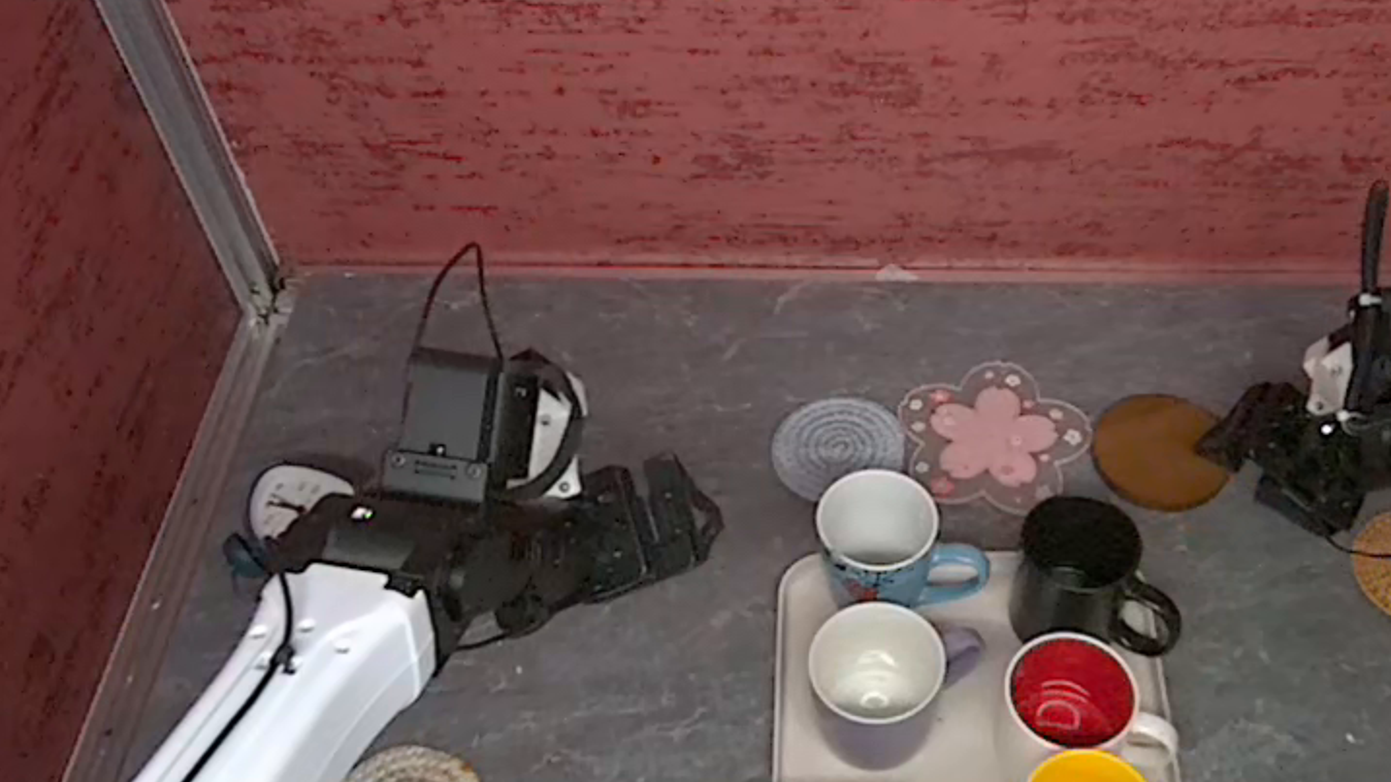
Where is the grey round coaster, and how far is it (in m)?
(817, 443), 1.119 m
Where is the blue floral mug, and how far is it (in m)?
(877, 526), 1.002 m
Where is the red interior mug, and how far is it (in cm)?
(1067, 689), 95.6 cm
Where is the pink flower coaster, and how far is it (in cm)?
(1000, 439), 112.7 cm
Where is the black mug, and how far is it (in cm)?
(1075, 552), 95.4 cm
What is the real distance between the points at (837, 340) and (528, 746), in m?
0.424
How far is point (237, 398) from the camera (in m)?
1.212
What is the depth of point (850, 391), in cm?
116.2
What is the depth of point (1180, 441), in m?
1.131
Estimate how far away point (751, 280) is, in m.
1.255
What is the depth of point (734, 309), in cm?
122.7
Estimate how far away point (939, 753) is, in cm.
95.5
